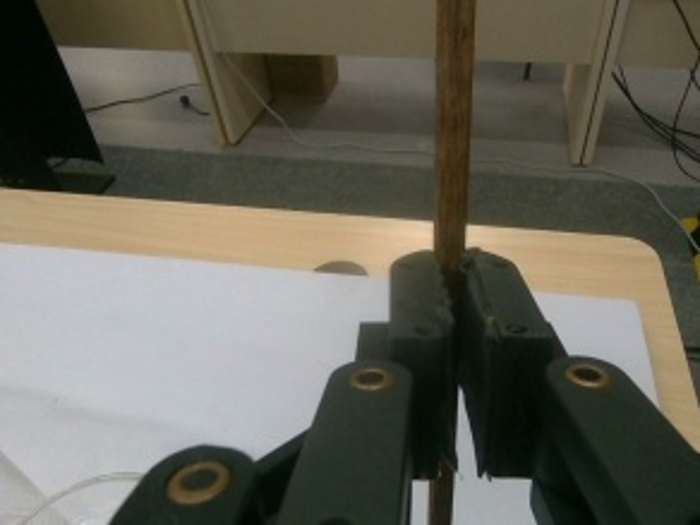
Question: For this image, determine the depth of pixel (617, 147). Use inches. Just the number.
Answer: 65.1

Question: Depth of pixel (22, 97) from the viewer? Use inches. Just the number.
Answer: 57.5

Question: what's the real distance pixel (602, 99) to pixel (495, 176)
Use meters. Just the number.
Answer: 0.378

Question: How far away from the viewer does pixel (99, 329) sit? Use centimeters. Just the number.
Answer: 37.8

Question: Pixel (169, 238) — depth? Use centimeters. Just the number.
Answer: 47.7

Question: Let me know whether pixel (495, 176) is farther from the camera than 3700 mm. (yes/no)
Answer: No.

